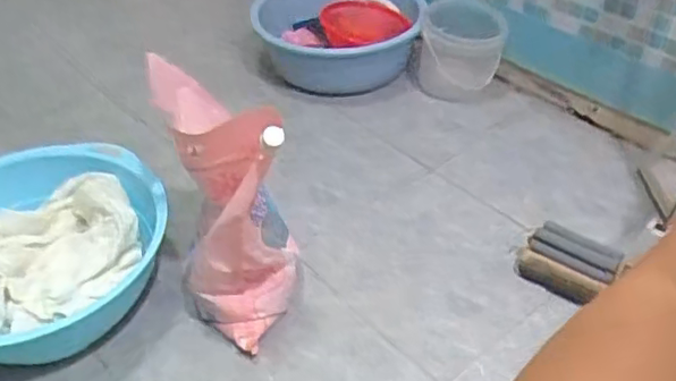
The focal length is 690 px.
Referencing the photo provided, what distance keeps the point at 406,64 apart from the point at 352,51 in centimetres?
13.2

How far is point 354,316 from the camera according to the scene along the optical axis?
94.2cm

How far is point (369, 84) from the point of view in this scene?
1.423 metres

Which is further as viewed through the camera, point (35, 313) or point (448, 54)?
point (448, 54)

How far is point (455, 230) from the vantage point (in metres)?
1.090

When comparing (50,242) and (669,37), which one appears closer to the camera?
(50,242)

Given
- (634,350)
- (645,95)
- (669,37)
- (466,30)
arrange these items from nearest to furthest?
(634,350), (669,37), (645,95), (466,30)

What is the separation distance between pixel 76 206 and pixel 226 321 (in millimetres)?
287

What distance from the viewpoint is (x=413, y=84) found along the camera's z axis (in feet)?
4.688

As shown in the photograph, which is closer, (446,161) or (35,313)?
(35,313)

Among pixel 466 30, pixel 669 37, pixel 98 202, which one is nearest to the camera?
pixel 98 202

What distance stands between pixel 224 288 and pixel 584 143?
71.7 cm

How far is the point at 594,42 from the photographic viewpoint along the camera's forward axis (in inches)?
48.74

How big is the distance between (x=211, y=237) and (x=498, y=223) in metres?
0.490

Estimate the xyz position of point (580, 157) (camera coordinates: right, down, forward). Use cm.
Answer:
(42.1, -5.8, 120.7)

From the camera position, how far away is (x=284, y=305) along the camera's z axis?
0.935 metres

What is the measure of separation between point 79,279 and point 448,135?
2.265ft

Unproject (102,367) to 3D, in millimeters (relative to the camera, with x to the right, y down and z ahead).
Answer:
(-302, 228, 891)

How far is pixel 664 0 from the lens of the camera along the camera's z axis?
108.2 centimetres

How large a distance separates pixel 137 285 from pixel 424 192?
1.662 ft

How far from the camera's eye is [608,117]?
1.265 metres

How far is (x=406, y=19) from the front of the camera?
1666mm

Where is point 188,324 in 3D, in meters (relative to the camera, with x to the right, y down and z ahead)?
(-0.204, 0.184, 0.948)
